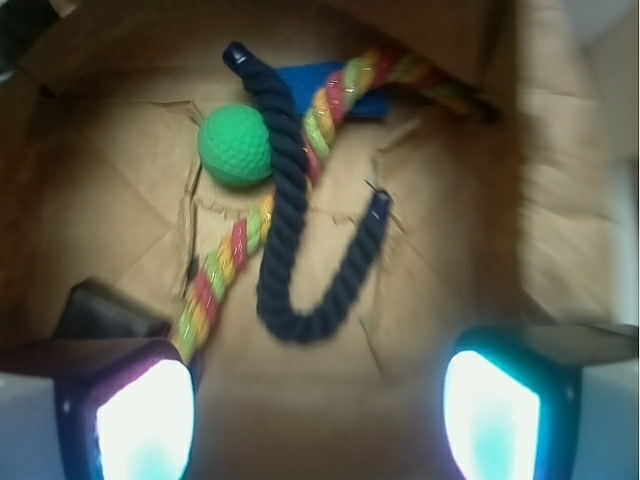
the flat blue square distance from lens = 0.176 m
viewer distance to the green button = no green button in view
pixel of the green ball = 236,146
